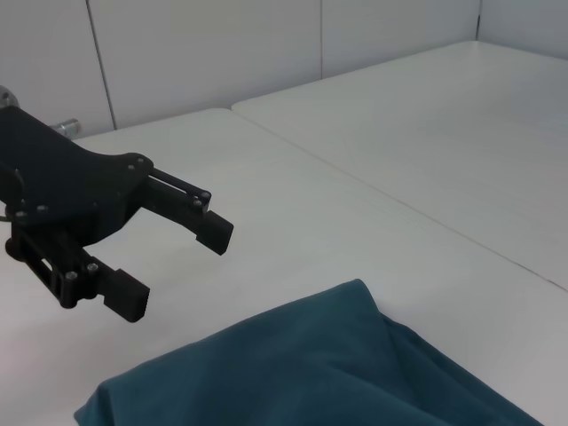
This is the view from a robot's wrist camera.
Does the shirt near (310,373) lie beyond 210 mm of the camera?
yes

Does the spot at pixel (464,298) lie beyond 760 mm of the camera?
no

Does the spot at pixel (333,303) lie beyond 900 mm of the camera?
no

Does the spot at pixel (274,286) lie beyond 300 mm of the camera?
yes

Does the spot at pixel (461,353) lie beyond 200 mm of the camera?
yes

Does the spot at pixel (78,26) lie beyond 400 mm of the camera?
yes

